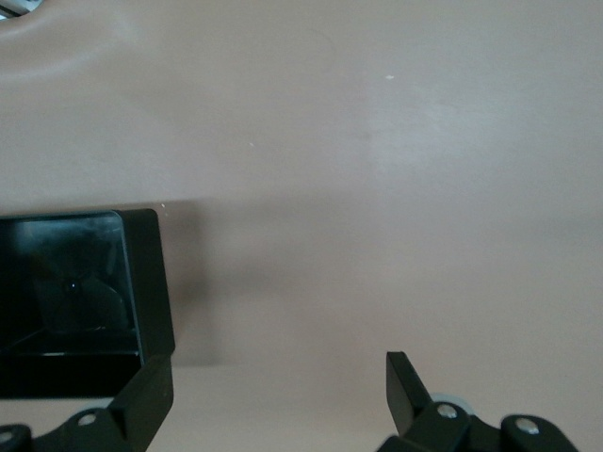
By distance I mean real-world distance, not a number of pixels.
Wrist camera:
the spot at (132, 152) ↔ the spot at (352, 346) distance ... 0.413 meters
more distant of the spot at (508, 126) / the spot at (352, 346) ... The spot at (352, 346)
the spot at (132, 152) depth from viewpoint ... 0.505 meters
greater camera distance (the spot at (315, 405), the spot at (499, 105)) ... The spot at (315, 405)
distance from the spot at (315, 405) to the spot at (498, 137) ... 0.450 meters
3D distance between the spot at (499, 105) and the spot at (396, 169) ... 0.146 meters
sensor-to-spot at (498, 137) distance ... 0.452 meters
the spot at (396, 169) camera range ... 0.472 meters
